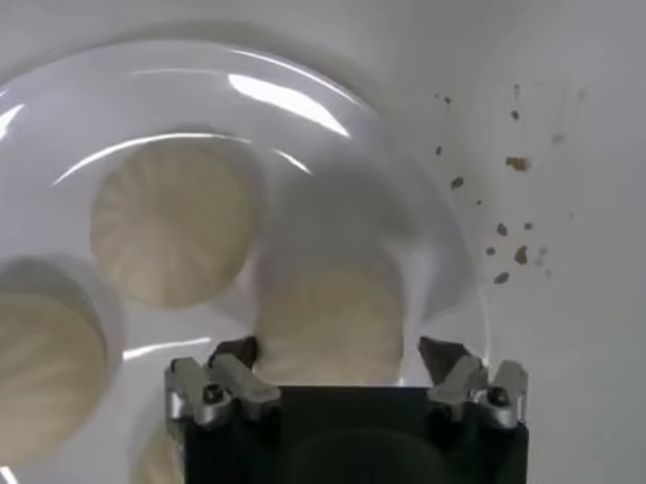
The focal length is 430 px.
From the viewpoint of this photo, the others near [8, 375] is 7.3 in away.
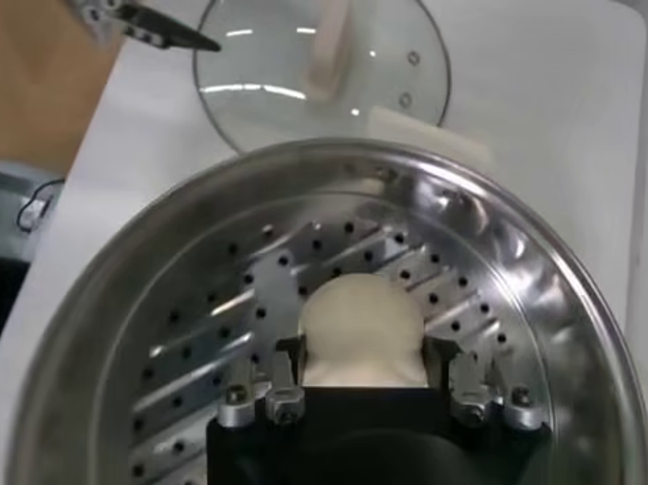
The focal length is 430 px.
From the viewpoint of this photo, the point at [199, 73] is 18.2 in away.
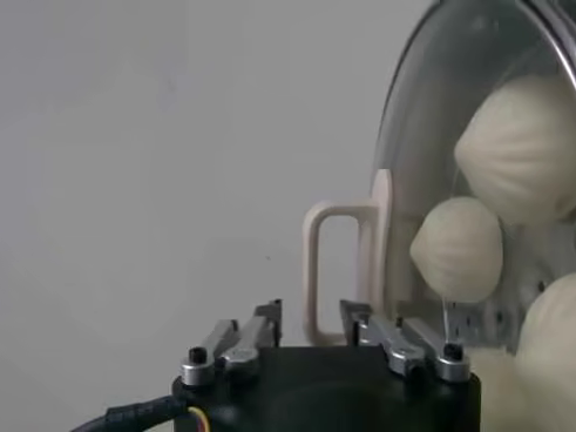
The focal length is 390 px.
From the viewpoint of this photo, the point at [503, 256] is 10.1 in away.
